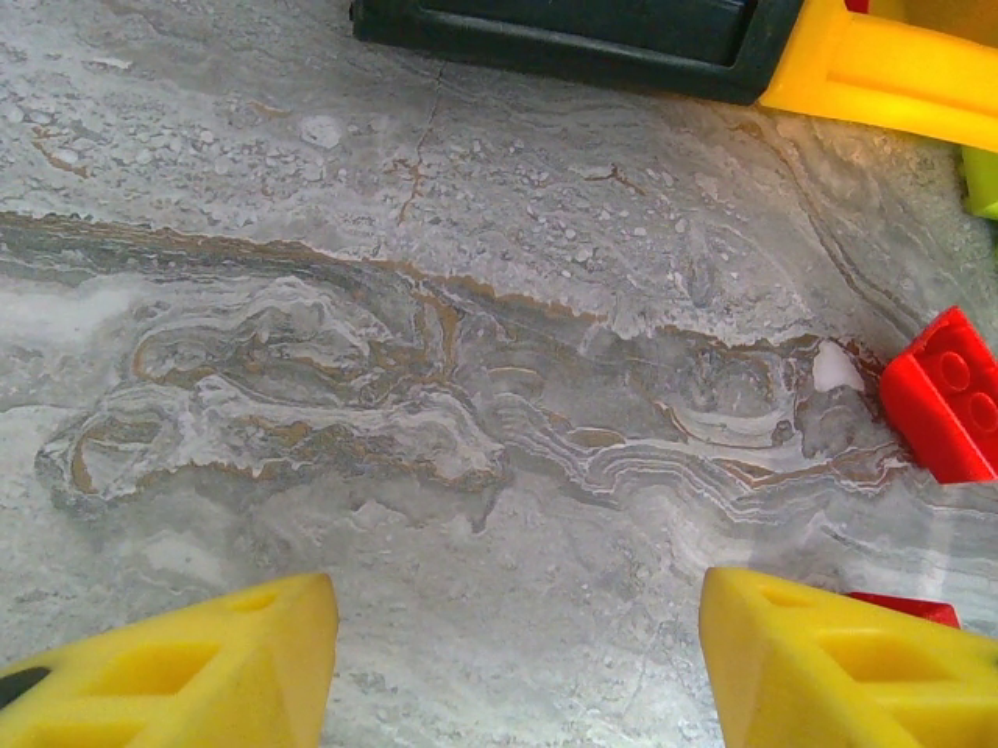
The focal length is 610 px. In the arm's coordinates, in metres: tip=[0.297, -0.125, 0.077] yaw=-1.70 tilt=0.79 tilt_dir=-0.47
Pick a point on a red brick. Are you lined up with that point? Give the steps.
Red brick: at (948, 388)
Where the gripper would land, going straight down: (433, 585)
Gap right in the picture: about 0.158 m
Gap up in the picture: about 0.057 m
Picture right, in the arm's axes = (cos(yaw), sin(yaw)) = (cos(-1.70), sin(-1.70)) = (-0.129, -0.992)
Picture up, in the arm's axes = (-sin(yaw), cos(yaw)) = (0.992, -0.129)
Move = gap right * picture right + gap up * picture up = 0.158 * (-0.129, -0.992) + 0.057 * (0.992, -0.129) = (0.036, -0.164) m
Target = tip + move = (0.297, -0.125) + (0.036, -0.164) = (0.333, -0.289) m
Distance to move = sqrt(0.036^2 + (-0.164)^2) = 0.168 m
Lined up (within 0.02 m)? 0.168 >= 0.02, so no
